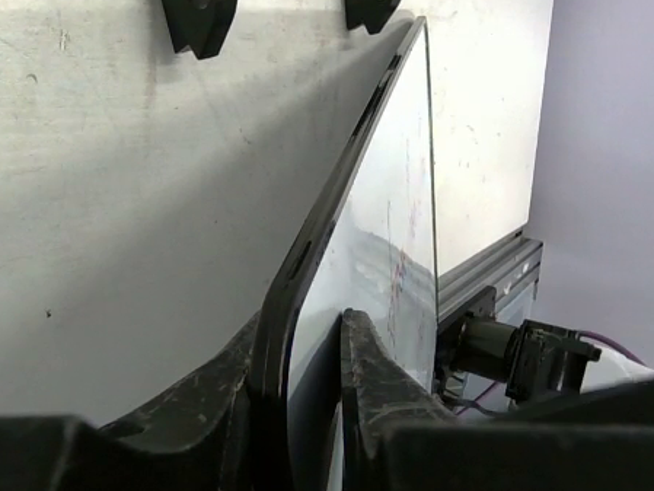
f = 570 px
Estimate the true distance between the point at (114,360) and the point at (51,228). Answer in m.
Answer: 0.073 metres
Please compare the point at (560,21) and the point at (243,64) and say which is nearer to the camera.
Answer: the point at (243,64)
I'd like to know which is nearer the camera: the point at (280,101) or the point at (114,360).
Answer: the point at (114,360)
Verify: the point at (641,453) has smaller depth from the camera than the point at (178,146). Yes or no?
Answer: yes
